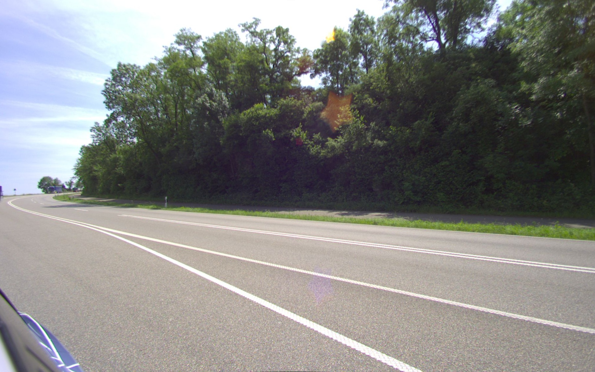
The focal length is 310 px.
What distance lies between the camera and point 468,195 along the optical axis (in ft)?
56.7

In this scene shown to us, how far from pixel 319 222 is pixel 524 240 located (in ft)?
24.6

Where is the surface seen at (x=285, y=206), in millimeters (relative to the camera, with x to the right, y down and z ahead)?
(-638, 1757, 25386)

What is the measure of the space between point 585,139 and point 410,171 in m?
8.24

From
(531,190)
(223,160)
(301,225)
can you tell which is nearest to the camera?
(301,225)

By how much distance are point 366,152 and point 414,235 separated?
1417 cm

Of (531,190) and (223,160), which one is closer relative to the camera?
(531,190)

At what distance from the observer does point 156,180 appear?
4609 cm

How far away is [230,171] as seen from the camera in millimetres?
35450

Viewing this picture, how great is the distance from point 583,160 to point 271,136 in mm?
19467

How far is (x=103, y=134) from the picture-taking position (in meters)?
63.8

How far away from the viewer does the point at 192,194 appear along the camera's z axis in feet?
120

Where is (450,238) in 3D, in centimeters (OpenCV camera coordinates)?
(444, 146, 872)

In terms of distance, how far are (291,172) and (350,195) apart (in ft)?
20.8

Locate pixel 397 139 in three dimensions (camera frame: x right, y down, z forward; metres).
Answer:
(6.50, -2.78, 19.24)

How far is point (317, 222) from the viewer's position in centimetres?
1382

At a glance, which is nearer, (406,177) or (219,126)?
(406,177)

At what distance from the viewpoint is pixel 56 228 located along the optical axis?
13.0 meters

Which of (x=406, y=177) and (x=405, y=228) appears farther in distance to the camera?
(x=406, y=177)

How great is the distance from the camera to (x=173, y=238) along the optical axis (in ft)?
31.4

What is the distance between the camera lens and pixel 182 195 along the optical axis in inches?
1504

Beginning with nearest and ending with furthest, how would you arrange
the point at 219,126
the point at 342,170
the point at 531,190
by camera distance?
1. the point at 531,190
2. the point at 342,170
3. the point at 219,126

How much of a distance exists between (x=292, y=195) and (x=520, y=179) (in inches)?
610
